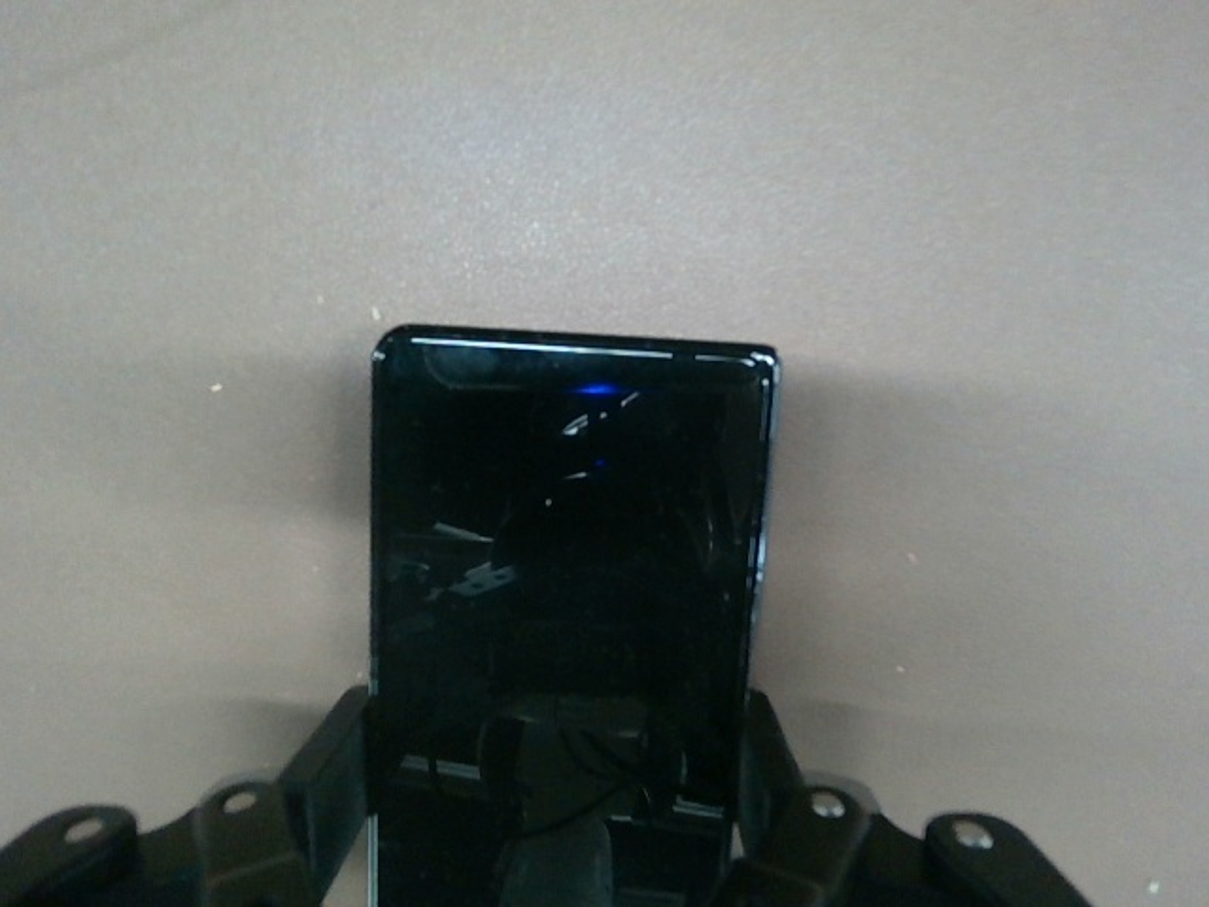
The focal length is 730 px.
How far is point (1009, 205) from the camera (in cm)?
13.0
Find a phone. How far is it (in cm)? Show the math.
Position in the image: (573, 482)
Opposite edges: (373, 616), (753, 619)
Size in the image = √((753 − 373)² + (619 − 616)²) = 380 px
Actual size ≈ 6.8 cm
Distance = focal length × actual size / size in the image = 730 × 6.8 / 380 = 13.1 cm
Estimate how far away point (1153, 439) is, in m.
0.137
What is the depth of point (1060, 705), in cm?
14.7
